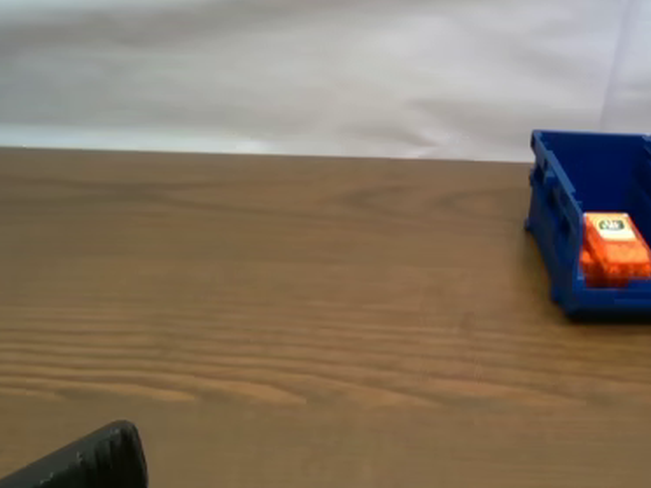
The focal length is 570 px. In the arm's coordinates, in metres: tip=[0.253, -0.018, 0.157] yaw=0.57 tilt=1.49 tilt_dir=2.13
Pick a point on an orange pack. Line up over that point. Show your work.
Orange pack: pixel (618, 261)
Going straight down, the gripper lands: below the picture
Offset right in the picture ≈ 0.132 m
Offset up in the picture ≈ 0.263 m
Picture right, in the arm's axes = (cos(yaw), sin(yaw)) = (cos(0.57), sin(0.57)) = (0.842, 0.540)
Picture up, in the arm's axes = (-sin(yaw), cos(yaw)) = (-0.540, 0.842)
Move = offset right * picture right + offset up * picture up = 0.132 * (0.842, 0.540) + 0.263 * (-0.540, 0.842) = (-0.031, 0.293) m
Goal = tip + move = (0.253, -0.018) + (-0.031, 0.293) = (0.222, 0.275) m
Distance to move = sqrt((-0.031)^2 + 0.293^2) = 0.295 m
Already lined up (within 0.02 m)? 0.295 >= 0.02, so no
